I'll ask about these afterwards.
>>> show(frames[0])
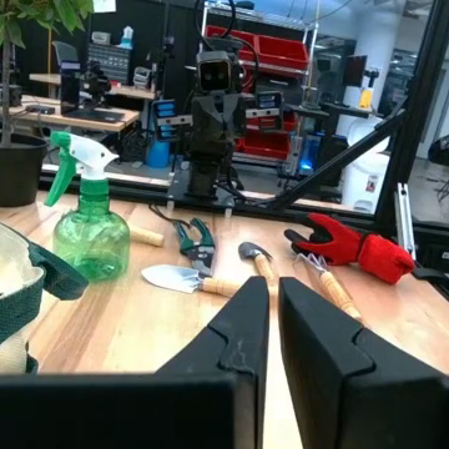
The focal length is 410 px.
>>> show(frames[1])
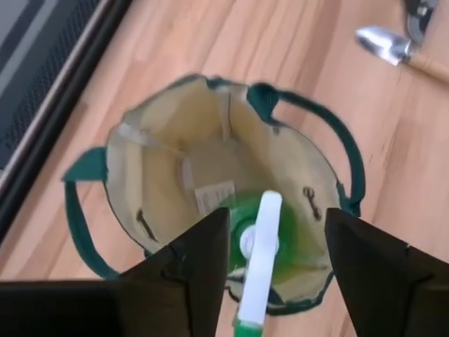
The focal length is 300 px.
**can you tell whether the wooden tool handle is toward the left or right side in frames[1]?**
Right

